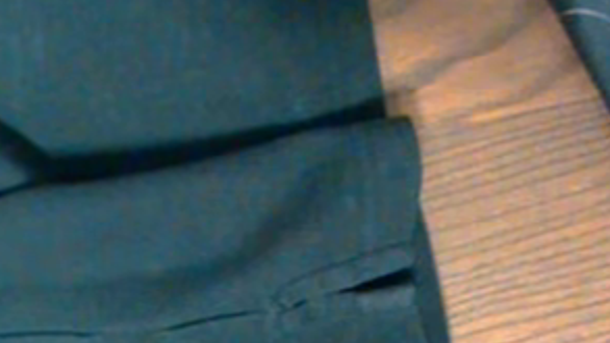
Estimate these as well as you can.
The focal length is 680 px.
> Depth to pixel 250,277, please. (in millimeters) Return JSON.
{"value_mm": 241}
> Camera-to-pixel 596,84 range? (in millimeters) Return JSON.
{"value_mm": 246}
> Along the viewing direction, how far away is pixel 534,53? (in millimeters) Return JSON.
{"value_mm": 248}
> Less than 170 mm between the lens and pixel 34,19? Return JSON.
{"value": false}
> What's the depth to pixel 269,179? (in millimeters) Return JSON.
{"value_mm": 241}
